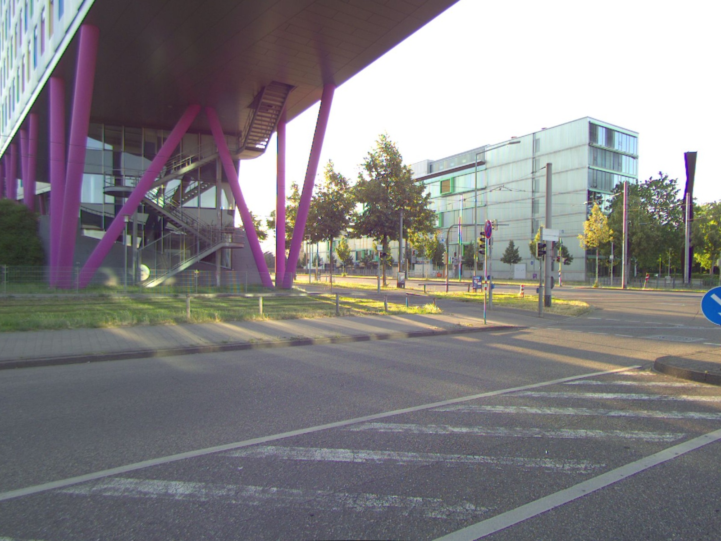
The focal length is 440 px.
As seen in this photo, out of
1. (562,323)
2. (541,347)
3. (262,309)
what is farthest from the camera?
(262,309)

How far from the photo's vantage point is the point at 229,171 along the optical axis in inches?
1216

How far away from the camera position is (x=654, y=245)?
65924 mm

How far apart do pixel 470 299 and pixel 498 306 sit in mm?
3696

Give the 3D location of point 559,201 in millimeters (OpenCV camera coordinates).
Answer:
(34685, -11576, 77380)

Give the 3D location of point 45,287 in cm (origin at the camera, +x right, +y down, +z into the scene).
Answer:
(-1589, 83, 2229)

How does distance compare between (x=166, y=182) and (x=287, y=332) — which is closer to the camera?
(x=287, y=332)

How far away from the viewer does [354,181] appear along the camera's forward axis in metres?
40.6

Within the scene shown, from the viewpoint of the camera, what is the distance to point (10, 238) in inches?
1149

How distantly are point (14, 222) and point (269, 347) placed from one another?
31215mm

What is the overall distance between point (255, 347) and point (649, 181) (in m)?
75.1

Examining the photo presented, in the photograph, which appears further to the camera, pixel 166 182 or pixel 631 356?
pixel 166 182

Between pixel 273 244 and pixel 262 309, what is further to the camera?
pixel 273 244

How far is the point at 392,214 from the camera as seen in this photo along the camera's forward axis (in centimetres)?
3793

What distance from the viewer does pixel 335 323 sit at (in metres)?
12.4

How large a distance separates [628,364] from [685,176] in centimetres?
7089

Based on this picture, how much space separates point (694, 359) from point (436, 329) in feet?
20.0

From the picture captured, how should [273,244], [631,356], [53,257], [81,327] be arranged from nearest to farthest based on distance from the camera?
1. [631,356]
2. [81,327]
3. [53,257]
4. [273,244]

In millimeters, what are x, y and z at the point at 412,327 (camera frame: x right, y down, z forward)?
(1415, 1487, 12152)

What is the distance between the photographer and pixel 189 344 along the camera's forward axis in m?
8.87

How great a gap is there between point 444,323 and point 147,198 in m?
25.1

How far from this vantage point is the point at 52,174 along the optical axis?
2550 cm

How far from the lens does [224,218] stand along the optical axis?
117 feet
